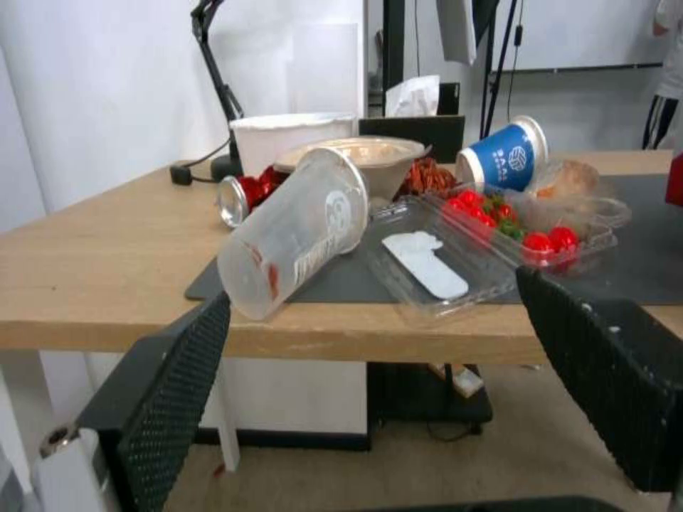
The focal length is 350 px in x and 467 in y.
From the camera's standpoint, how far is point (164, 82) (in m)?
0.831

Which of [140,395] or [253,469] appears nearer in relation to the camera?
[140,395]

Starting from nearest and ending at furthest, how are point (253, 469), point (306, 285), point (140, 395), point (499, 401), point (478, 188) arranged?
point (140, 395) < point (306, 285) < point (478, 188) < point (253, 469) < point (499, 401)

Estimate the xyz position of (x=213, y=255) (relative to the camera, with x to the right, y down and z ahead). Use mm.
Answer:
(-143, -6, 381)

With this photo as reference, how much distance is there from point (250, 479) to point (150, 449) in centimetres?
109.7

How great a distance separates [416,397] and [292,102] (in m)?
0.819

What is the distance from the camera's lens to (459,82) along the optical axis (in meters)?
2.531

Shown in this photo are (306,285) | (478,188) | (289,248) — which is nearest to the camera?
(289,248)

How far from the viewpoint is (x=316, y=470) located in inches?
41.79

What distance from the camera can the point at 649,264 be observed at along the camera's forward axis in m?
0.312

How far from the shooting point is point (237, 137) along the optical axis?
1.781 ft

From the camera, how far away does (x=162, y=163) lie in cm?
89.1

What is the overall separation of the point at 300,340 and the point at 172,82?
2.558 feet

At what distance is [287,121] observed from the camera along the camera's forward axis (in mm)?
687

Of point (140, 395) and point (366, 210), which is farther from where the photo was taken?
point (366, 210)

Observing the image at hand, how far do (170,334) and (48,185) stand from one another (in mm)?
1140

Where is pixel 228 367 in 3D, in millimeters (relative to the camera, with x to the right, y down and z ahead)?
(-355, 242, 1063)

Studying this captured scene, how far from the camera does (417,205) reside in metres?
0.428

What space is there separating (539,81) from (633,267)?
2838 mm

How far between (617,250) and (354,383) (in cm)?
79.6

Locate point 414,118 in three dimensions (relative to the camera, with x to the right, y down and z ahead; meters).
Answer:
(0.147, -0.224, 0.714)

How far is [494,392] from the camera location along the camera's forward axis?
129.7 centimetres

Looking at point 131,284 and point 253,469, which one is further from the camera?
point 253,469
